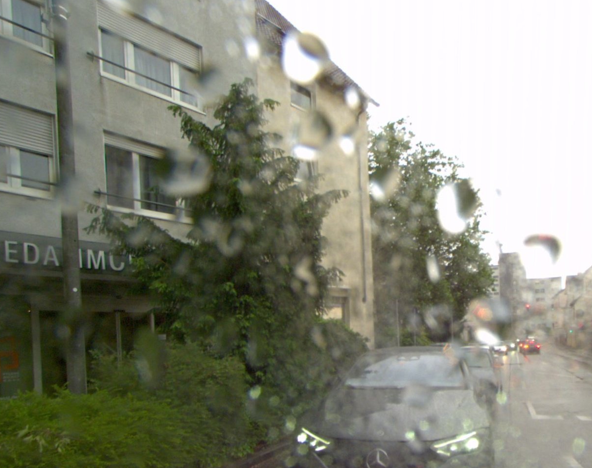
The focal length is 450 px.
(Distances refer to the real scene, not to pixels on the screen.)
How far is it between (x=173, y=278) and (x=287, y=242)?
1.81m

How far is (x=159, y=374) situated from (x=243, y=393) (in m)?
1.52

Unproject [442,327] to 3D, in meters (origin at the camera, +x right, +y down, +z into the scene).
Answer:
(12.81, 7.84, 36.77)

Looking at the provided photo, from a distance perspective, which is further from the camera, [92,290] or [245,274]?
[92,290]

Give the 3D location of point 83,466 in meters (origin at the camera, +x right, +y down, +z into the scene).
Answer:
(-1.73, 1.91, 3.71)

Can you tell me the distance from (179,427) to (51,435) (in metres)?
1.30

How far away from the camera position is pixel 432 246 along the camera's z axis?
2873 cm

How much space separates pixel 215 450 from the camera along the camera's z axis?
5.16 meters

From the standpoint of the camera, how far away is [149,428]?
4536 mm

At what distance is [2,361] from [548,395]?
13.9m

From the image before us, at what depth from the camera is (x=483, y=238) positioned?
32888 millimetres

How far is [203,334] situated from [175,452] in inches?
86.2

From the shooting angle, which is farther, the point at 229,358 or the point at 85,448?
the point at 229,358

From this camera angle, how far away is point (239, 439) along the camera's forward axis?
564 cm

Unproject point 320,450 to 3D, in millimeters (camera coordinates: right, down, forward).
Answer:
(198, 1825, 3561)

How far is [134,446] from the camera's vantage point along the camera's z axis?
13.9 ft

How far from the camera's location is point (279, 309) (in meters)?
7.26

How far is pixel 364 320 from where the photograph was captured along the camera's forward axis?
17.7m

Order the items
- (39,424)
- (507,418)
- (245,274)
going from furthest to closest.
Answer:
(507,418)
(245,274)
(39,424)

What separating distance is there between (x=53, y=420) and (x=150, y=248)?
3.59 m

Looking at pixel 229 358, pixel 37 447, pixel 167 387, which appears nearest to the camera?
pixel 37 447

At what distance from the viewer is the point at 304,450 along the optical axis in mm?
3640

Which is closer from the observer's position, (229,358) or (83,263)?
(229,358)
